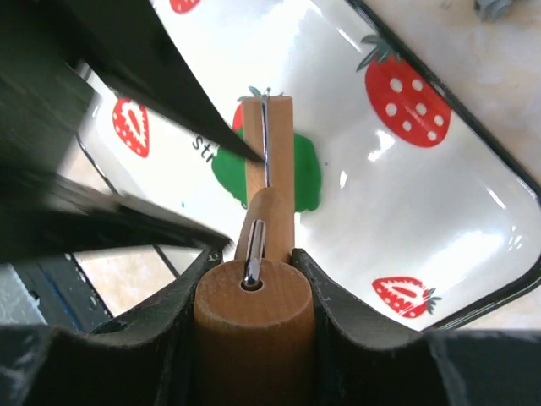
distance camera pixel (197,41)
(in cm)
Roughly 29.9 cm
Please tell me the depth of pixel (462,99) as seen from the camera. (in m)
Roughly 0.223 m
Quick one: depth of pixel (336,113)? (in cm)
Roughly 25.8 cm
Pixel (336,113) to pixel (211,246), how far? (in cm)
Roughly 14.8 cm
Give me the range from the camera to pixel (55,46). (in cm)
Roughly 9.8 cm
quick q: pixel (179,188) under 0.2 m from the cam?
No
